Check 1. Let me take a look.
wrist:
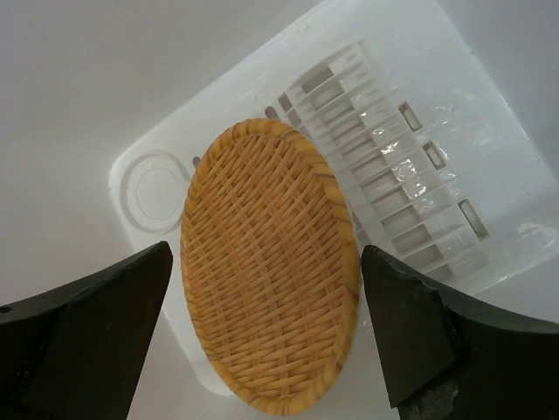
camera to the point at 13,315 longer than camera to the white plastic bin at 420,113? No
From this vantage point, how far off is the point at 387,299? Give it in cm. Approx. 12.1 centimeters
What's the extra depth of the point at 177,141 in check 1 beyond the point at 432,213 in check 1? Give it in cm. Approx. 5.2 centimeters
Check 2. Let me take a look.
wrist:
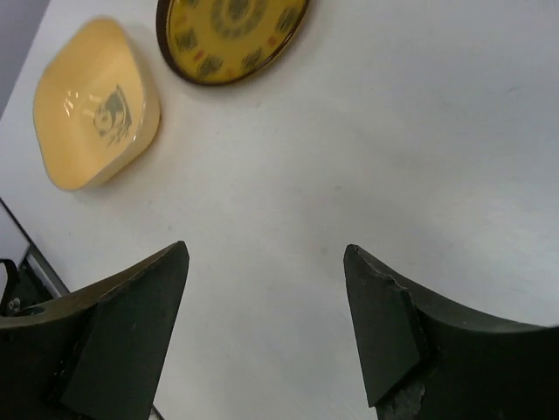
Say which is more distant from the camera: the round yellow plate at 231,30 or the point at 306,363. The round yellow plate at 231,30
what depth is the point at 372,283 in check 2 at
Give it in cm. Approx. 11.2 centimeters
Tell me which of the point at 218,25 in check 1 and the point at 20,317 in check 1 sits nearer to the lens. The point at 20,317 in check 1
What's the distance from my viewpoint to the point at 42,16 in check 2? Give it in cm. Approx. 43.2 centimeters
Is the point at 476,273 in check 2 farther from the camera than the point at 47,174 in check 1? No
